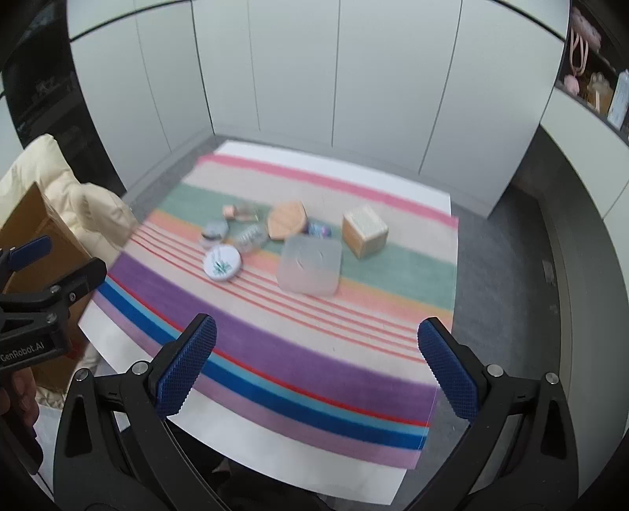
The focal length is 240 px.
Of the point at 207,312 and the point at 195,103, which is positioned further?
the point at 195,103

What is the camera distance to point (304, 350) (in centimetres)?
27.0

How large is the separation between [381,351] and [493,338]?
760mm

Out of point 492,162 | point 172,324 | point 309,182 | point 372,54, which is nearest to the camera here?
point 172,324

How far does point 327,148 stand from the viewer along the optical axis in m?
1.217

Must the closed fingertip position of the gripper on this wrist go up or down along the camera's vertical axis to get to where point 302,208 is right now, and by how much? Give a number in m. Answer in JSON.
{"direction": "up", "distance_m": 0.095}

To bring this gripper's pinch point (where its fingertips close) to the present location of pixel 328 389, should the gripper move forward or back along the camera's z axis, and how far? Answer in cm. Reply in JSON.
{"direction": "forward", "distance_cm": 11.3}

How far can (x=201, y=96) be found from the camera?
3.953ft

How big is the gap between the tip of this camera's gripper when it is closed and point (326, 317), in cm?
17.5

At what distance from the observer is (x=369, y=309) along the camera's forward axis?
302mm

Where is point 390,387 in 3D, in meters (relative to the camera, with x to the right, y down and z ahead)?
(0.088, 0.165, 0.241)

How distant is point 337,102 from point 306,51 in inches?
11.65

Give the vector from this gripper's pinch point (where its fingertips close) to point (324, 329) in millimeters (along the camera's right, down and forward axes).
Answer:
(10, 65, 157)

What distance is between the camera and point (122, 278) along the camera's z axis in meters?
0.311

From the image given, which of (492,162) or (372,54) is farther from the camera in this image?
(492,162)

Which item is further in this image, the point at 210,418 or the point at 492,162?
the point at 492,162

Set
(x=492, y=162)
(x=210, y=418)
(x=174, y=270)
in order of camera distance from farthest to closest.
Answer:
(x=492, y=162), (x=174, y=270), (x=210, y=418)

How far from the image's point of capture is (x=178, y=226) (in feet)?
1.241

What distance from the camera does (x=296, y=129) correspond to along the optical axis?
3.949ft

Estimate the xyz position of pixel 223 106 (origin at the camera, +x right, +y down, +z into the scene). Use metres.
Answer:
(-0.580, -0.888, 1.254)

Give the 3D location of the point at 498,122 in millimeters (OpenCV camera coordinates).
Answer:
(744, -511, 671)

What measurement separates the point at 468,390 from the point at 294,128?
4.415 feet

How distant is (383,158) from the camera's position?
3.637 ft

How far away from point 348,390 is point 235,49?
145.5 cm

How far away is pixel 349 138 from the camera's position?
1.111 metres

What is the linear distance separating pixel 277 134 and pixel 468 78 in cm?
103.8

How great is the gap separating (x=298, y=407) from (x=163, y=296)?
0.242 m
